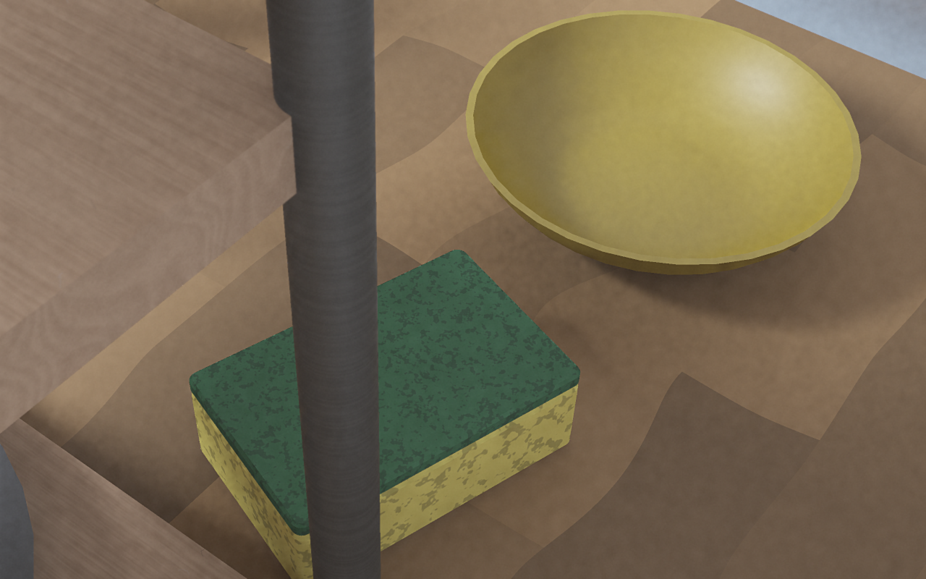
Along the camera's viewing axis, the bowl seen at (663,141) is 56.3 cm out.
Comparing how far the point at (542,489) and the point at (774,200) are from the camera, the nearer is the point at (542,489).
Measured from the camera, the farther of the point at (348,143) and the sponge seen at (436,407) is the sponge seen at (436,407).
